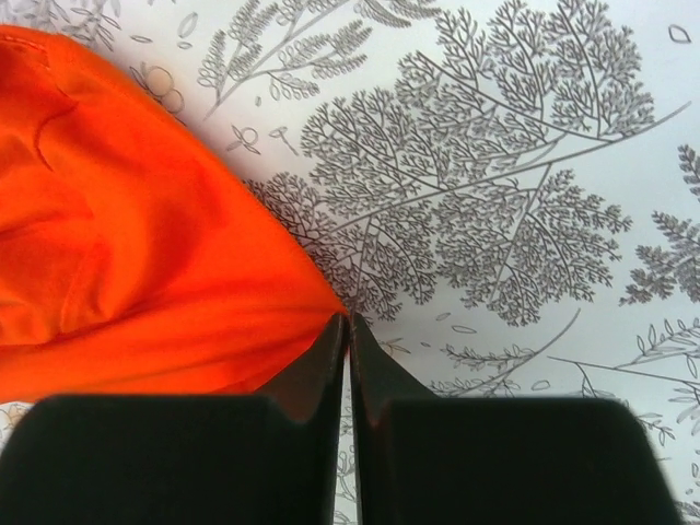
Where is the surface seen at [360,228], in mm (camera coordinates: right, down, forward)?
(4, -14, 157)

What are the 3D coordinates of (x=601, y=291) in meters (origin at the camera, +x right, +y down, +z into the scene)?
(0.088, 0.008, 0.150)

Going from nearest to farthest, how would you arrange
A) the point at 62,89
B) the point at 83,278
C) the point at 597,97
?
the point at 597,97, the point at 62,89, the point at 83,278

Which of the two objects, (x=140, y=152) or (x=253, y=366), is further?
(x=253, y=366)

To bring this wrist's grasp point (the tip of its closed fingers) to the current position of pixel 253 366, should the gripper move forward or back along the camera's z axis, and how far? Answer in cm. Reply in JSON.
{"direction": "forward", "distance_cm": 2.5}

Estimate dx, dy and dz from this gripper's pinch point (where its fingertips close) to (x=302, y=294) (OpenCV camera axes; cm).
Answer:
(-1.6, -0.9, 1.1)

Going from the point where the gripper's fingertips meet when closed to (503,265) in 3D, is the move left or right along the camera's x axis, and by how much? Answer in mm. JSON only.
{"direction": "right", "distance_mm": 56}

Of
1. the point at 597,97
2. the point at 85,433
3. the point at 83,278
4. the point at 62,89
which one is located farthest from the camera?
the point at 83,278

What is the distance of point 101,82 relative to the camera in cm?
14.3

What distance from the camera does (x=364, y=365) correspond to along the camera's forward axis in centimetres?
9.6

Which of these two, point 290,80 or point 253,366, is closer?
point 290,80

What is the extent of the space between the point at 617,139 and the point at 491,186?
0.129 ft

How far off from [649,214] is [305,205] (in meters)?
0.115

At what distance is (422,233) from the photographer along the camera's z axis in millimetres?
153

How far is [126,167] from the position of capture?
152mm

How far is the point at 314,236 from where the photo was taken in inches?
6.35

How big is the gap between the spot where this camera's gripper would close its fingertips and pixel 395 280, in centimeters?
2.7

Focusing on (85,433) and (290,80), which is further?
(290,80)

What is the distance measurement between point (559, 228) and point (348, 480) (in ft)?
0.482

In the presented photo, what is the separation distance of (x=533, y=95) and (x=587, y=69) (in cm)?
1.6

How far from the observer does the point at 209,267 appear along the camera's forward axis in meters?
0.164

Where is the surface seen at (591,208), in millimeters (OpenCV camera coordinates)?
(79, -19, 140)

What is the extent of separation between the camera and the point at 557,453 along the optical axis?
31 millimetres

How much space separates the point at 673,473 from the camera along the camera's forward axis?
0.173 m

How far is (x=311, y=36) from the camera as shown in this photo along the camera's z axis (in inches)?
5.33

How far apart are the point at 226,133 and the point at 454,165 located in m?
0.080
